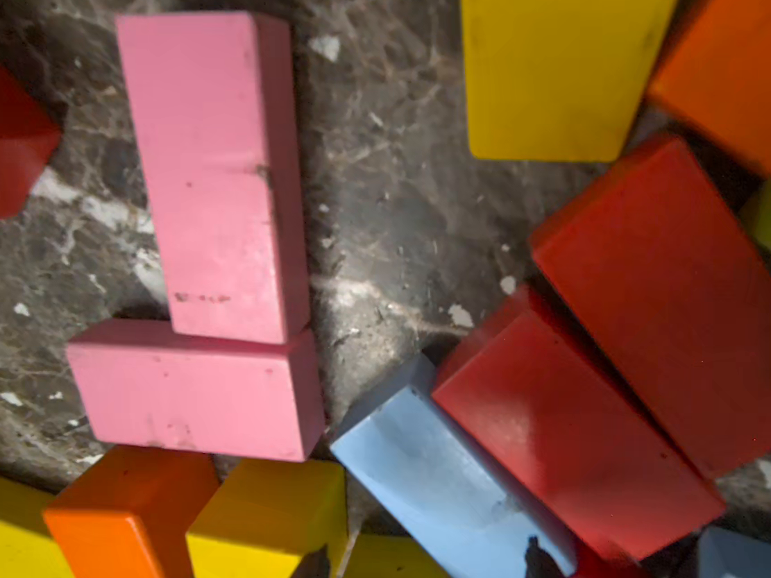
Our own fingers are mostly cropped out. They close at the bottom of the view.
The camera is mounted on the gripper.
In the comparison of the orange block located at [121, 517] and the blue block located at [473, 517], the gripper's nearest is the blue block.
